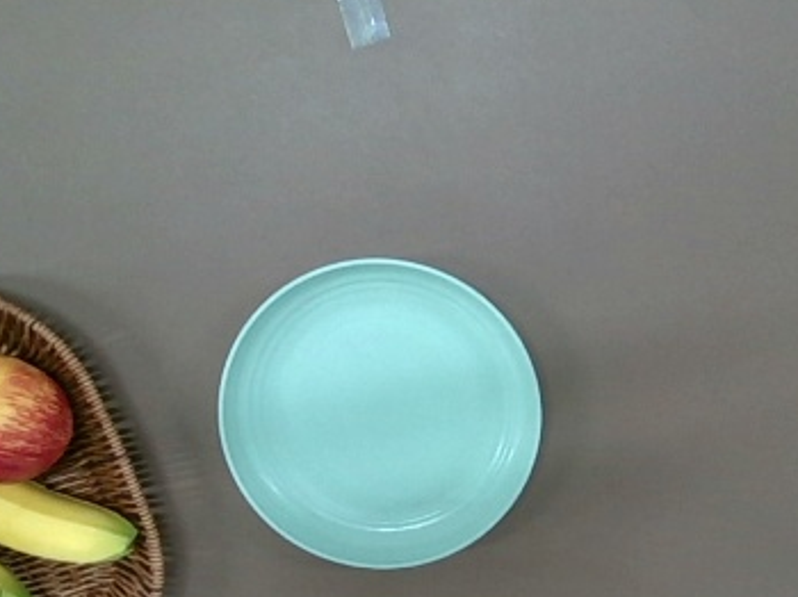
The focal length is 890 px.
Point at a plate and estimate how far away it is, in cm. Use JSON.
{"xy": [377, 395], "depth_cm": 55.8}
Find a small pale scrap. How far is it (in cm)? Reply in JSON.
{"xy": [363, 10], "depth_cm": 50.9}
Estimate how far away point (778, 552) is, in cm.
59.4
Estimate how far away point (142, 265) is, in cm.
54.0
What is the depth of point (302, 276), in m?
0.520
